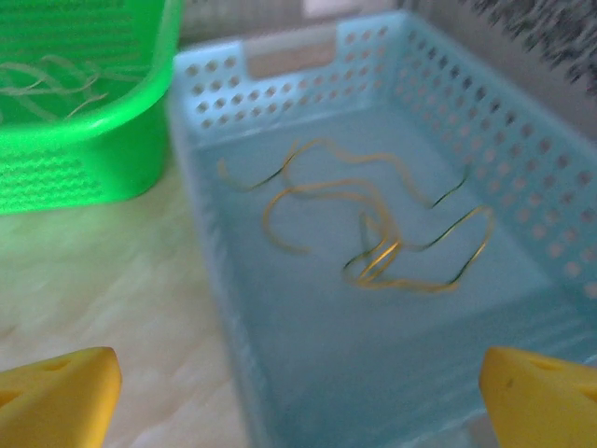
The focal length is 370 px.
Between the green basket at column 84, row 158 and the light blue basket at column 215, row 271, the lens is nearest to the light blue basket.
In camera coordinates, the surface at column 66, row 41 has a depth of 37.6 cm.
In this image, the depth of the surface at column 448, row 84 is roughly 27.9 cm.
In this image, the depth of the surface at column 93, row 92 is roughly 37.2 cm.
The surface at column 315, row 133 sits deeper in the scene than the surface at column 40, row 273, by 8.5 cm.
Seen from the camera, the surface at column 430, row 143 lies at a depth of 31.5 cm.
The distance between the lens and the surface at column 289, row 179 is 29.7 cm.
